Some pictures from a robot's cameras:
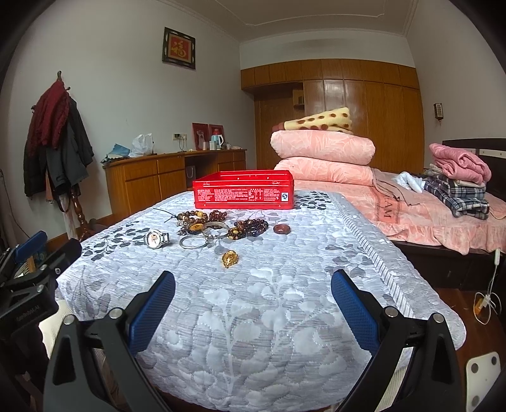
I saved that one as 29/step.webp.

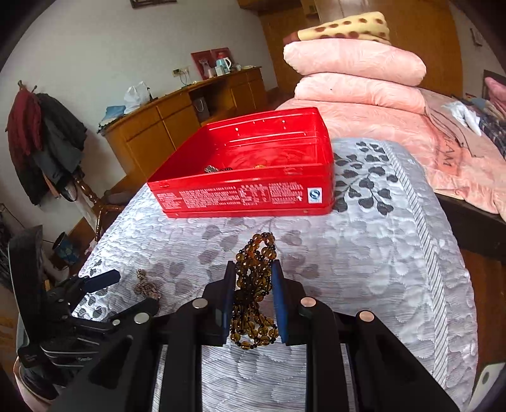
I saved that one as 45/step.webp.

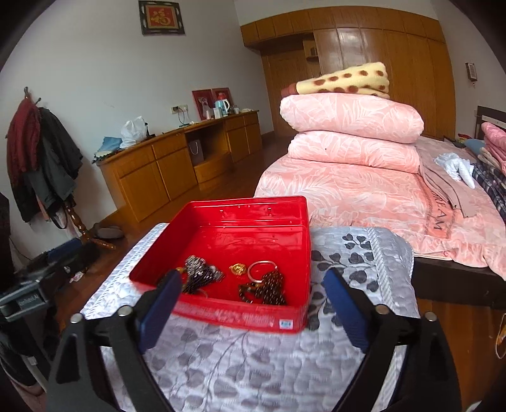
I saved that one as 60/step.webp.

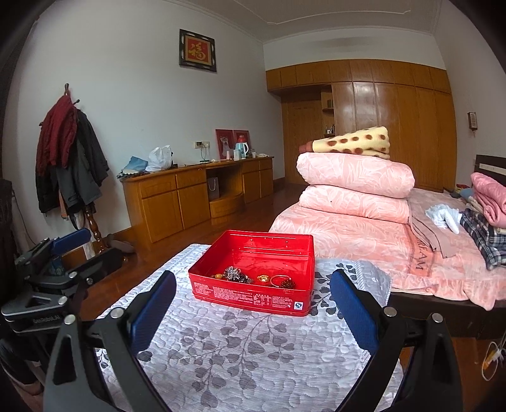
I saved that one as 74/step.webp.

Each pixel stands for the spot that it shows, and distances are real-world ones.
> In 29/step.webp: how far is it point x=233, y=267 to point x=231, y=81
Roughly 4.132 m
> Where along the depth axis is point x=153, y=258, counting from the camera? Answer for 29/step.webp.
Roughly 0.248 m
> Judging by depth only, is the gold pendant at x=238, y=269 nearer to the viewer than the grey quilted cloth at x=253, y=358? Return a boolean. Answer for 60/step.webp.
False
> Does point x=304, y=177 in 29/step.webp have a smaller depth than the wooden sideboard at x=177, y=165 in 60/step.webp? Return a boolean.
True
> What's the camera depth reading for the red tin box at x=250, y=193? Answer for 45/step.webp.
Roughly 0.215 m
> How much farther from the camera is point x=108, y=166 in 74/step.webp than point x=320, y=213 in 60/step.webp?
0.808 m
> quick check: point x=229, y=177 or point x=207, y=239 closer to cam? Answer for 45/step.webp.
Point x=229, y=177
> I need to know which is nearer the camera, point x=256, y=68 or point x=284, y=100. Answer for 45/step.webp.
Point x=256, y=68
